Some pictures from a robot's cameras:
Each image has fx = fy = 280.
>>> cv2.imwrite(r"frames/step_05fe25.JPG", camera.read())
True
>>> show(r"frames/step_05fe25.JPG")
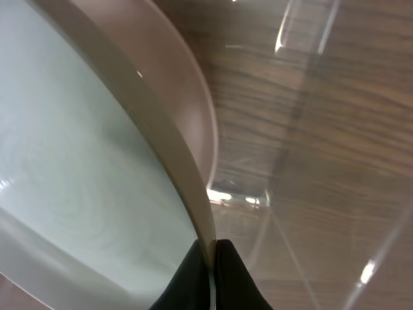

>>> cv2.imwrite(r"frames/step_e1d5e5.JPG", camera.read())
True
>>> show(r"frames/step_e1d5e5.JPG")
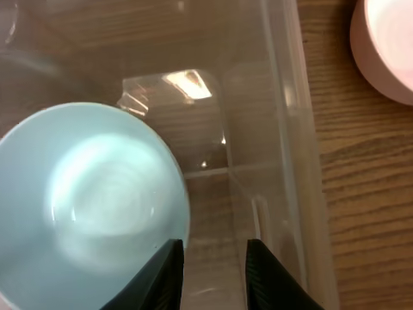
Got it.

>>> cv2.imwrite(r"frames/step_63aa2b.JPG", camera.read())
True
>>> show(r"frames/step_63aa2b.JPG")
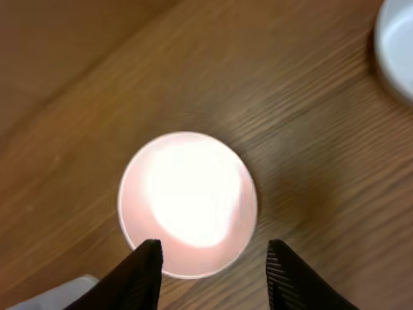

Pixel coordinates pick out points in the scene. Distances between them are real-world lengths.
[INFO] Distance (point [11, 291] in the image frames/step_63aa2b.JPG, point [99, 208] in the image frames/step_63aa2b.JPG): 15.6 cm
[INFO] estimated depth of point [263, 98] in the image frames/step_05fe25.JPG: 16.8 cm
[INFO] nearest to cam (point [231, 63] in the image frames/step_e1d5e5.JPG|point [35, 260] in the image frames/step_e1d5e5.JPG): Point [35, 260] in the image frames/step_e1d5e5.JPG
